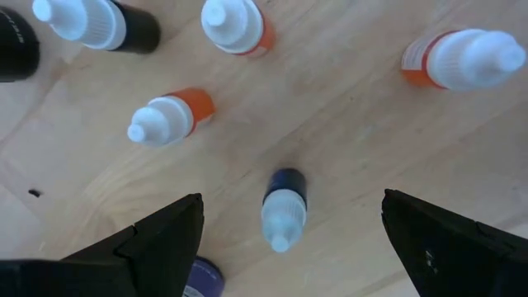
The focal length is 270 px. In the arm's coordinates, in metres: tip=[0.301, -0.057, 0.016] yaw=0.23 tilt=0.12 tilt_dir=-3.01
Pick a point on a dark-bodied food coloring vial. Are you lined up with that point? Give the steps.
Dark-bodied food coloring vial: at (283, 209)
Where the gripper would land: (290, 197)
Gap right in the picture ~ -0.002 m
Gap up in the picture ~ 0.000 m
Picture right, in the arm's axes = (cos(yaw), sin(yaw)) = (cos(0.23), sin(0.23)) = (0.974, 0.228)
Picture up, in the arm's axes = (-sin(yaw), cos(yaw)) = (-0.228, 0.974)
Move = gap right * picture right + gap up * picture up = -0.002 * (0.974, 0.228) + 0.000 * (-0.228, 0.974) = (-0.002, 0.000) m
New position = tip + move = (0.301, -0.057) + (-0.002, 0.000) = (0.299, -0.057) m
Length of the move = sqrt((-0.002)**2 + 0.000**2) = 0.002 m
Lined up (within 0.02 m)? 0.002 < 0.02, so yes
